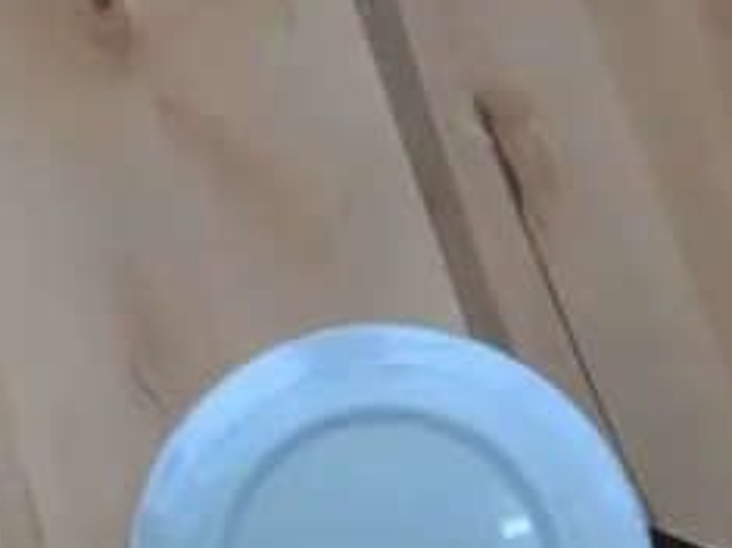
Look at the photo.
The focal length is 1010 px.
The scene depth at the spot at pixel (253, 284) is 20.3 centimetres.
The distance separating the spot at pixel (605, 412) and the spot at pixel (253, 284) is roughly 7.2 centimetres.
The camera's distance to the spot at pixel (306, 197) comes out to 21.0 centimetres.
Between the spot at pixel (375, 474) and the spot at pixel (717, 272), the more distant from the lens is the spot at pixel (717, 272).
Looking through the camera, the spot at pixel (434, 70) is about 21.9 centimetres away.
